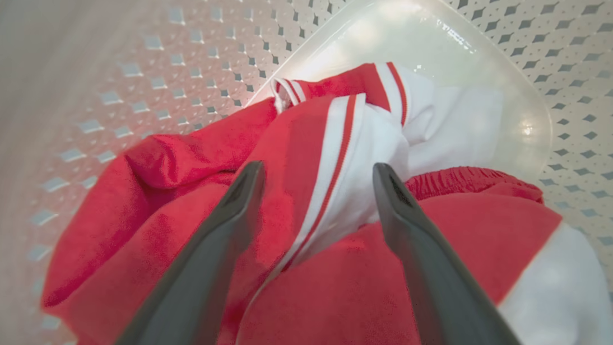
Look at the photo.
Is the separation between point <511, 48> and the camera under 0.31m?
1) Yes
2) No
1
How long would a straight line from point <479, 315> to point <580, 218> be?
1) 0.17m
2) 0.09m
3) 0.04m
1
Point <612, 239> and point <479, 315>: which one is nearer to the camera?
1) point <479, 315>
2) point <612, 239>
1
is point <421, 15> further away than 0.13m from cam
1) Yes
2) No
1
